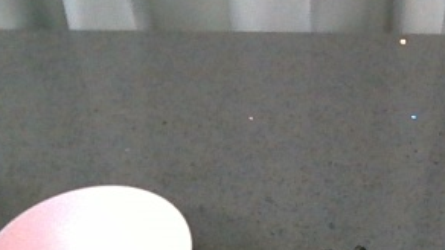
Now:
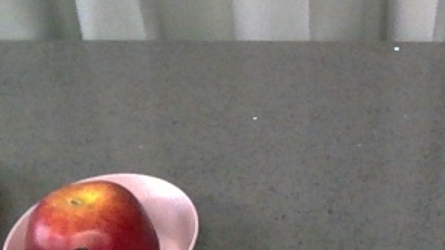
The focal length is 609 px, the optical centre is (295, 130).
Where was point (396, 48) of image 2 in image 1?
[403, 40]
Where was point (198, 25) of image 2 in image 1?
[192, 14]
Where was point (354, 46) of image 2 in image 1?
[358, 39]
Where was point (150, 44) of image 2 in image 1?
[139, 35]
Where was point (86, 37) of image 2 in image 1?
[72, 26]
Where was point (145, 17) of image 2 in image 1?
[135, 6]
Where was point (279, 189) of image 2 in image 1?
[276, 200]
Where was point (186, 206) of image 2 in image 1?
[177, 223]
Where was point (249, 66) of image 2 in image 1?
[245, 60]
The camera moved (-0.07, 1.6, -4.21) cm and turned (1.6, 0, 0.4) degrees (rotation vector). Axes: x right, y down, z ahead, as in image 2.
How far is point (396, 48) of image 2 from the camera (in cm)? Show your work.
Same point in image 1: (403, 40)
Lens distortion: small
Without the rotation = (403, 40) rotated by (-1.6, 0, -0.4) degrees = (402, 57)
Shift in y = 57 - 48 = 9 px, too small to triangulate
Depth ≈ 71.8 cm
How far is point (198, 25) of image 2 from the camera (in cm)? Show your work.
Same point in image 1: (192, 14)
Lens distortion: small
Without the rotation = (192, 14) rotated by (-1.6, 0, -0.4) degrees = (192, 32)
Shift in y = 32 - 25 = 7 px, too small to triangulate
Depth ≈ 74.8 cm
